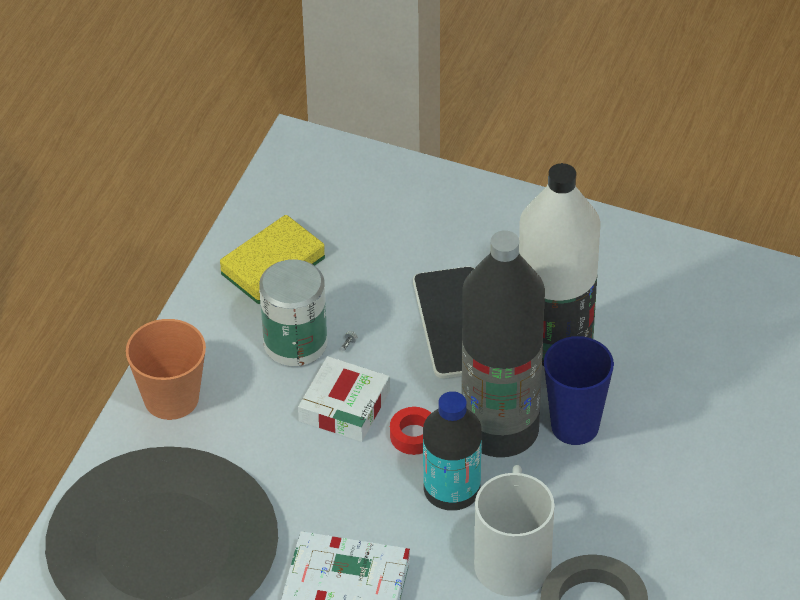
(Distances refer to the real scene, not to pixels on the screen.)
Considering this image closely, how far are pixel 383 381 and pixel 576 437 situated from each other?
22.8 centimetres

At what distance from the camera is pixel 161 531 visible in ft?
9.992

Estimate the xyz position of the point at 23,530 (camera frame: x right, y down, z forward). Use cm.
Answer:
(-55.8, 34.1, 412.2)

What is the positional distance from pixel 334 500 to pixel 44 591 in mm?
333

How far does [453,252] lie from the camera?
3.318 m

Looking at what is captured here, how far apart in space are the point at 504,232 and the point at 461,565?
1.230 feet

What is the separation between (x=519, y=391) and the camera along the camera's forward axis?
303.2 centimetres

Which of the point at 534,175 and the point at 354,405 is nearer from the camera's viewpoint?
the point at 354,405

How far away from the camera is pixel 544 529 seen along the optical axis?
292.0 cm

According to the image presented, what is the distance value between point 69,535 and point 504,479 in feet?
1.579

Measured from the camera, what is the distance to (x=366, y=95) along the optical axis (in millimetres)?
4368

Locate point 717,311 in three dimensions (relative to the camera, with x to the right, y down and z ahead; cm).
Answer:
(37.1, 1.3, 325.2)

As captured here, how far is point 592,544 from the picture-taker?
3033mm

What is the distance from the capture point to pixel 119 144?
4.646 metres

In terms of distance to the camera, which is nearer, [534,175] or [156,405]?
[156,405]

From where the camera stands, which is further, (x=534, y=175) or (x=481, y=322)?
(x=534, y=175)

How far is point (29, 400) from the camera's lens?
4.285 m
